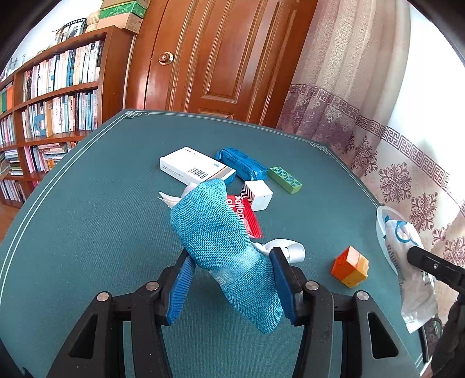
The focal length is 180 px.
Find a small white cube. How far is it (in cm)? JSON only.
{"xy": [259, 193], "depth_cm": 22.4}
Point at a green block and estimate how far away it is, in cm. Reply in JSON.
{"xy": [285, 179], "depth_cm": 30.2}
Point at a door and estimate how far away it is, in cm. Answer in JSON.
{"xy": [212, 58], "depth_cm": 64.7}
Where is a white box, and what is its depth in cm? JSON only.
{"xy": [195, 169], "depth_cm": 24.7}
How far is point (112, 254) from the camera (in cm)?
14.3
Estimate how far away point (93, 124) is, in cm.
61.1
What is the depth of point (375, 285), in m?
0.183
